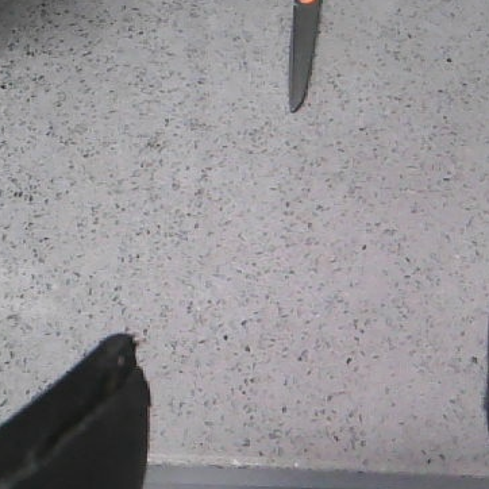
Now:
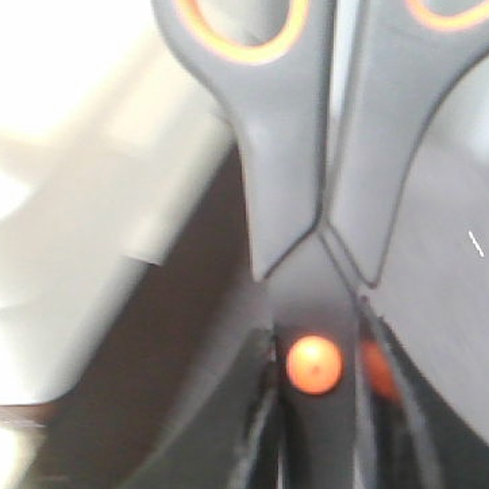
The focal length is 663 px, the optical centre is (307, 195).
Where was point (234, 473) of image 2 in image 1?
on the gripper
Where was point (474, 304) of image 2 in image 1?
out of view
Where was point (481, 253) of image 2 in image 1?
out of view
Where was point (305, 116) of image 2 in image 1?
moved
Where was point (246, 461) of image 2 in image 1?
on the gripper
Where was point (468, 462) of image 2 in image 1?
on the gripper
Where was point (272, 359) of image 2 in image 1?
on the gripper
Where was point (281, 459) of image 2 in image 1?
on the gripper
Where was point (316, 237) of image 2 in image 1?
moved
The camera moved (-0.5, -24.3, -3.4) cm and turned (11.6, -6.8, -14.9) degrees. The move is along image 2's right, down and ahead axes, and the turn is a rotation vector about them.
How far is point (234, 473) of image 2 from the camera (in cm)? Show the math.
In image 1: it moves with the camera, so can't triangulate
Depth by eye ≈ 7.1 cm
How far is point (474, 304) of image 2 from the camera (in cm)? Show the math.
In image 1: out of view, so can't triangulate
Depth by eye ≈ 56.4 cm
